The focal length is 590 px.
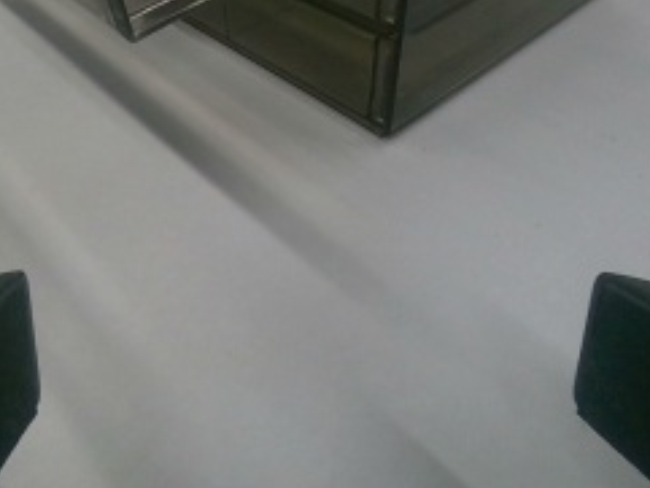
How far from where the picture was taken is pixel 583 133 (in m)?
0.199

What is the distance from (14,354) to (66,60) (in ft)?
0.591

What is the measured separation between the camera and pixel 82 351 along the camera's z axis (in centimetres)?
13.7

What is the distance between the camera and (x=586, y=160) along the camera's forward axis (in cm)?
19.0

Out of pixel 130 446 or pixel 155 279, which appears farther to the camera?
pixel 155 279

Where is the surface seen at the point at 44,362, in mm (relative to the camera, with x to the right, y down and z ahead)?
(-68, 29, 134)

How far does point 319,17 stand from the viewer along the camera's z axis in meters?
0.183

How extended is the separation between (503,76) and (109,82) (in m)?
0.143

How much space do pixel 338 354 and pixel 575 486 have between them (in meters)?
0.054

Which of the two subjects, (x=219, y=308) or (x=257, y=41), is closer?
(x=219, y=308)

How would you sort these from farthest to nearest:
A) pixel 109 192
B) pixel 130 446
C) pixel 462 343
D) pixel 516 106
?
pixel 516 106 → pixel 109 192 → pixel 462 343 → pixel 130 446

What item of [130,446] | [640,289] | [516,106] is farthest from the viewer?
[516,106]

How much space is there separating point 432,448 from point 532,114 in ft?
0.408

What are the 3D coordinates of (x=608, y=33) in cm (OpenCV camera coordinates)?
(10.6, -8.0, 24.0)

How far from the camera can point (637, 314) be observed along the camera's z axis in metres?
0.082

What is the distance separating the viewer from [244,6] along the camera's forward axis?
20.5 centimetres

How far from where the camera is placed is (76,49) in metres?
0.226

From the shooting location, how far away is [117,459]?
0.120 m

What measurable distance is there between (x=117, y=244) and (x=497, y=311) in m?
0.102

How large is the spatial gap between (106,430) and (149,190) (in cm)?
7.7

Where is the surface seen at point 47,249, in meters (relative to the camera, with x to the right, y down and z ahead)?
(-0.079, 0.001, 0.158)

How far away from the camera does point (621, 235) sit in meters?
0.170

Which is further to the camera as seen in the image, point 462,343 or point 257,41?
point 257,41
